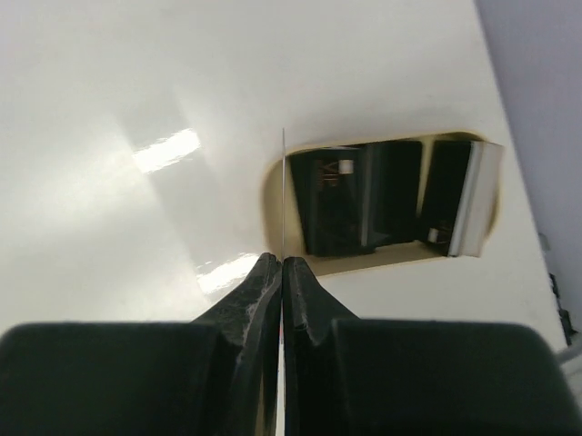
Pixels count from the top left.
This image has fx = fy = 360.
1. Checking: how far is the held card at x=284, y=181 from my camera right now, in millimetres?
The camera is 297 millimetres from the held card at x=284, y=181.
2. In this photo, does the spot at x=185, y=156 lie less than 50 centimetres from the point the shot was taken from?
yes
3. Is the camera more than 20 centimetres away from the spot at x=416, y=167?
yes
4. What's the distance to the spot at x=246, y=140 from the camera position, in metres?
It's about 0.292 metres away.
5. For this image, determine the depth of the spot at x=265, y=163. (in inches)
Close to 11.7 inches.
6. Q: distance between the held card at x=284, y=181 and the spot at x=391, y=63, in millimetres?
approx 132 millimetres
